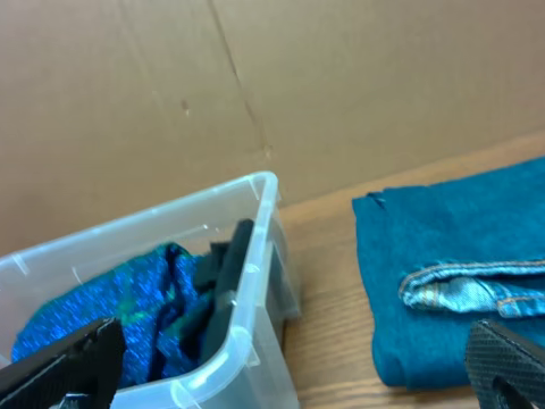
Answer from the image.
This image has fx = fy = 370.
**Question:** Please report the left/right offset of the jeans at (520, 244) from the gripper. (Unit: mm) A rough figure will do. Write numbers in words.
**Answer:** One hundred eighty-three millimetres to the right.

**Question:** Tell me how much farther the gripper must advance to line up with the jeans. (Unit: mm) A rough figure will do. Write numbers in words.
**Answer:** One hundred eighty-six millimetres.

